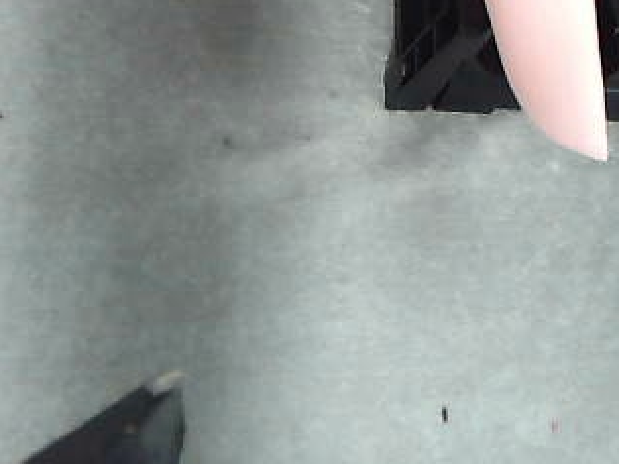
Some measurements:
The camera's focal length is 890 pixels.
In the depth comparison of pixel (557, 134) and pixel (411, 225), the closer one is pixel (557, 134).
The distance from the camera to pixel (187, 14) exceeds that to pixel (600, 101) by 10.9 centimeters.
From the lens, pixel (258, 81) is about 32.6 centimeters away.
From the viewpoint of this photo, pixel (24, 26) is 31.4 centimeters away.
Pixel (557, 134) and pixel (441, 276) are 10.3 centimeters apart.
The camera sees pixel (441, 276) at a depth of 32.7 centimeters.
Going straight from pixel (187, 14) to pixel (600, 101) covers 16.5 centimeters.
